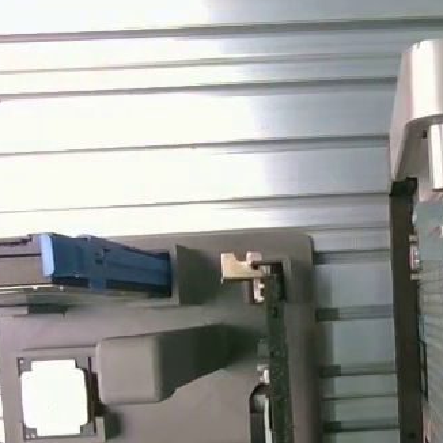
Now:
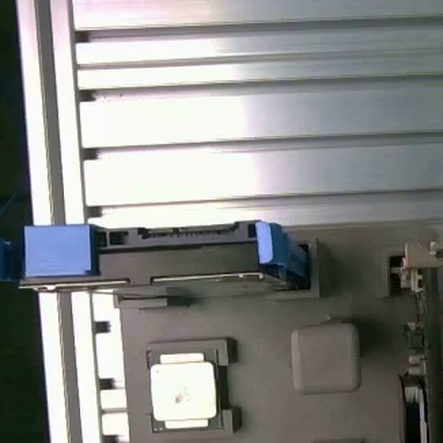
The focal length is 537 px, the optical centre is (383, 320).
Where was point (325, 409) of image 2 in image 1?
[201, 416]
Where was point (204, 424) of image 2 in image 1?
[76, 431]
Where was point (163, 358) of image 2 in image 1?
[34, 365]
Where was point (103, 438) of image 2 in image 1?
out of view
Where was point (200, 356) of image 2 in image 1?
[72, 363]
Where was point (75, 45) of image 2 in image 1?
out of view
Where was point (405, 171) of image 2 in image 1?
[281, 178]
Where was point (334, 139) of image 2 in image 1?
[211, 146]
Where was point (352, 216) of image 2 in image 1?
[228, 223]
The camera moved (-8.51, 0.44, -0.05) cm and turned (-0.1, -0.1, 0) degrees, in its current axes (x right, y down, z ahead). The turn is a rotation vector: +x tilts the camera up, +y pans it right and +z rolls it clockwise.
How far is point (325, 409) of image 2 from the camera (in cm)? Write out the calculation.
In image 1: (201, 416)
Lens distortion: small
Without the rotation = (201, 416) rotated by (0.1, 0.1, 0) degrees = (202, 415)
Disparity in x = 202 - 325 = -123 px
Pixels from centre = 202 - 383 = -181 px
Depth = (focal length * move right - pixels from centre * move ahead) / disparity = (537 * (-8.51) - (-181) * (-0.05)) / (-123) = (-4569.87 - 9.05) / (-123) = -4578.92 / (-123) = 37.2 cm
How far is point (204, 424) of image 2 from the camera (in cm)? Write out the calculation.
In image 1: (76, 431)
Lens distortion: small
Without the rotation = (76, 431) rotated by (0.1, 0.1, 0) degrees = (77, 430)
Disparity in x = 77 - 204 = -127 px
Pixels from centre = 77 - 383 = -306 px
Depth = (focal length * move right - pixels from centre * move ahead) / disparity = (537 * (-8.51) - (-306) * (-0.05)) / (-127) = (-4569.87 - 15.3) / (-127) = -4585.17 / (-127) = 36.1 cm
